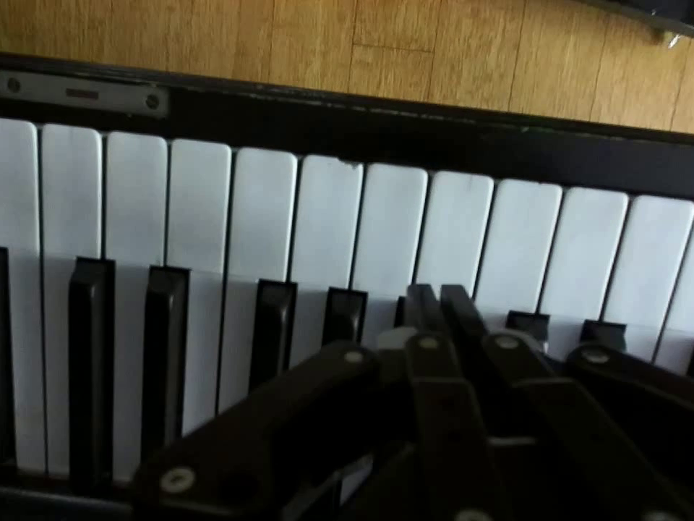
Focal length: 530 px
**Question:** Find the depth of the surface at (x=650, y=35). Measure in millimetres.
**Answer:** Maybe 870 millimetres.

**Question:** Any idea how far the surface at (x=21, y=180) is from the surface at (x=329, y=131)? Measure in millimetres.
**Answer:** 115 millimetres or so.

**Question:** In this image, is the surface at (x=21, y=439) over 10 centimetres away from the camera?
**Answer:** yes

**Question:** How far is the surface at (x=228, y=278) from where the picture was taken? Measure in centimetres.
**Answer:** Around 20.1 centimetres.

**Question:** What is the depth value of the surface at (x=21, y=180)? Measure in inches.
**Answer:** It's 7.6 inches away.

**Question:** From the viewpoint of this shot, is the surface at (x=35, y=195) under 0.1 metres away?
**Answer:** no

